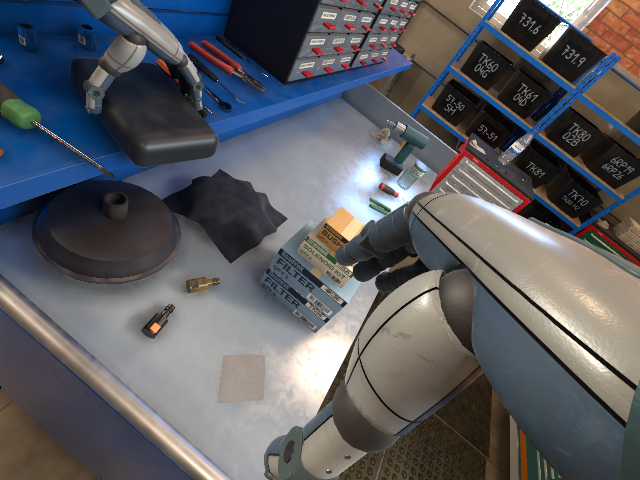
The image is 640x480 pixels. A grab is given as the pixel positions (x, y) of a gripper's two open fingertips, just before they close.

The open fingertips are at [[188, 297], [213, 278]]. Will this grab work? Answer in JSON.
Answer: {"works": true}

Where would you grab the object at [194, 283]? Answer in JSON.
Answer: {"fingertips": [[198, 275], [202, 299]]}

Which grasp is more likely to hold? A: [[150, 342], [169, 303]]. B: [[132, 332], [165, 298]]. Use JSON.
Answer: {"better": "A", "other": "slips"}

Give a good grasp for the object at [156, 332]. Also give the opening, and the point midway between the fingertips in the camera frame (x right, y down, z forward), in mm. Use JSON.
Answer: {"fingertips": [[150, 314], [171, 328]], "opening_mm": 49, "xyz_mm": [-317, 163, 634]}

